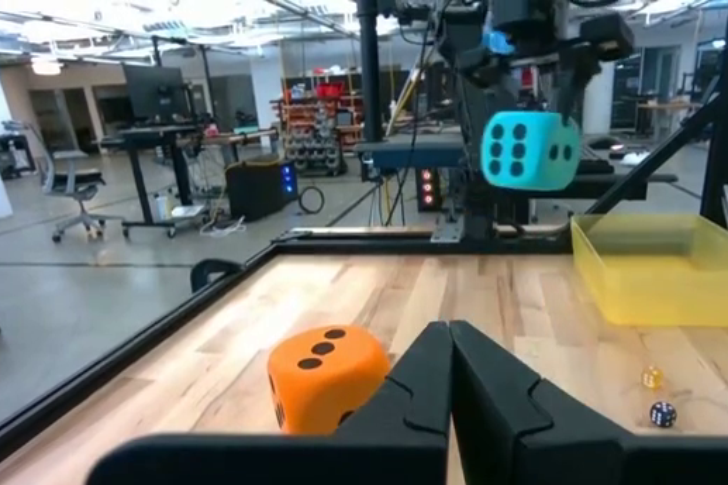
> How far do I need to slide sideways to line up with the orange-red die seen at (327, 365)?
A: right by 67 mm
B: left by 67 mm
B
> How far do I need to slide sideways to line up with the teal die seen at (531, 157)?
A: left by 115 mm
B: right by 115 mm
B
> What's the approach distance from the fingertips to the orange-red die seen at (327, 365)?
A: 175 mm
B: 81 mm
A
